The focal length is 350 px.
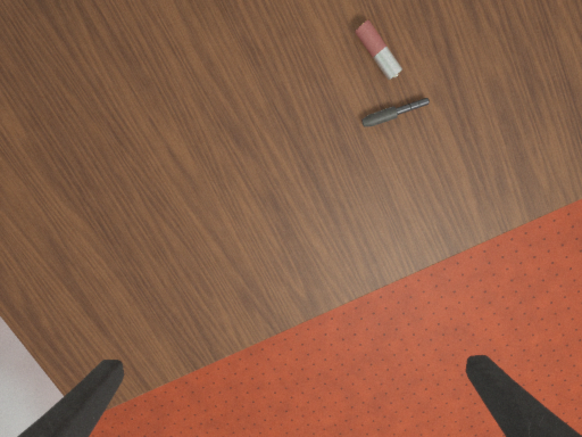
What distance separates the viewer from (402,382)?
110.2 cm

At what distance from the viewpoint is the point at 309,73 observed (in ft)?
1.016

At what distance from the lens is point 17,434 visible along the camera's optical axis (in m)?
0.386

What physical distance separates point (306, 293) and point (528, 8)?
0.322 m

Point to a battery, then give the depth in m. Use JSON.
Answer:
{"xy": [379, 50], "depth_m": 0.291}

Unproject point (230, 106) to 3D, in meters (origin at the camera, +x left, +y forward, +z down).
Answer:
(0.056, 0.318, -0.103)

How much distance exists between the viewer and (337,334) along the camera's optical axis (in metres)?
1.063

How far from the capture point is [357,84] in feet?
1.021

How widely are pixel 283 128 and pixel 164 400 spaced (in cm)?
113.8

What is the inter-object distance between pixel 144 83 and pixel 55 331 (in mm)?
286

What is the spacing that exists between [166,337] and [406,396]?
99.5 cm

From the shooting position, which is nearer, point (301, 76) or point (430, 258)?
point (301, 76)

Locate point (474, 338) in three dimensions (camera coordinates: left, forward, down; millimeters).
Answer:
(-558, 1057, 365)

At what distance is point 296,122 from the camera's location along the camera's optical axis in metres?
0.321

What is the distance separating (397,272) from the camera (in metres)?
0.356

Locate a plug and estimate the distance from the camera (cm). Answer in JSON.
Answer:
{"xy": [391, 113], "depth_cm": 30.6}

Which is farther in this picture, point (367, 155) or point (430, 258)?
point (430, 258)

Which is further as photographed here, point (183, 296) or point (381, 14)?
point (183, 296)

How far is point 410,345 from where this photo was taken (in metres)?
1.068
